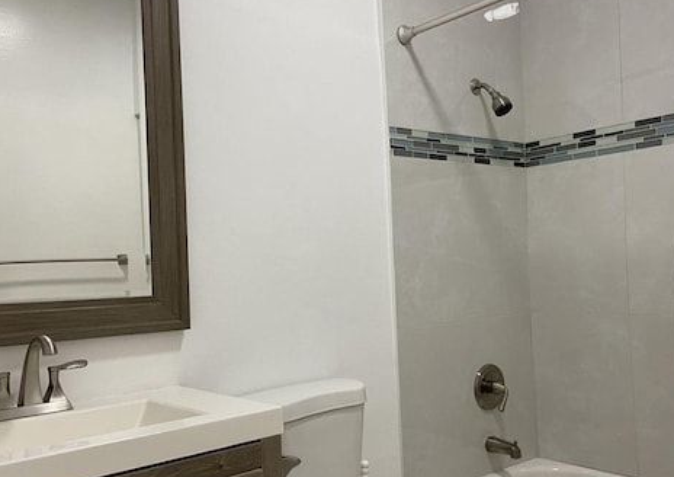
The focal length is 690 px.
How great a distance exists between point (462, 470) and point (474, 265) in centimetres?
71

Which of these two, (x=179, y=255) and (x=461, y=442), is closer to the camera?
(x=179, y=255)

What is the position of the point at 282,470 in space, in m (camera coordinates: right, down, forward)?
(-0.12, 0.50, 1.49)

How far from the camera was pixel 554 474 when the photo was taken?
8.09ft

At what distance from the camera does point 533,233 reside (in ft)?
8.60

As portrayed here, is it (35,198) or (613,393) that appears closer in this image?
(35,198)

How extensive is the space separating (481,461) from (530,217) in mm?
926

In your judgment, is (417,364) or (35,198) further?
(417,364)

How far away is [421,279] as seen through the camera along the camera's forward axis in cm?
226

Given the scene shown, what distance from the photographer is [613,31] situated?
7.86 feet

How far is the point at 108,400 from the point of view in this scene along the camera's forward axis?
1.55m

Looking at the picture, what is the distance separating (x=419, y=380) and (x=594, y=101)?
1.17m

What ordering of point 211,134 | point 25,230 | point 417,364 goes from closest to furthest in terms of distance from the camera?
1. point 25,230
2. point 211,134
3. point 417,364

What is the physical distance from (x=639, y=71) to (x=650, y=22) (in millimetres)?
161

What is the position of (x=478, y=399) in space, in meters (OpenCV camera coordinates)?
(0.50, 0.57, 2.41)

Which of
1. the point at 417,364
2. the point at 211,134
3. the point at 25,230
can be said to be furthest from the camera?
the point at 417,364

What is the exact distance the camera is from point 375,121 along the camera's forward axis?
2.17 meters

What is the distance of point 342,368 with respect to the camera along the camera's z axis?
2040 mm

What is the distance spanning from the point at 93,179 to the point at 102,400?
50 cm

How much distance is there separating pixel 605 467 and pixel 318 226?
1372 millimetres

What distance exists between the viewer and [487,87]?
2.42m

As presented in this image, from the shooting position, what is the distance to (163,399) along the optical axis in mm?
1526

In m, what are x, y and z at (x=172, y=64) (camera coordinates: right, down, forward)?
(-0.40, -0.42, 1.72)
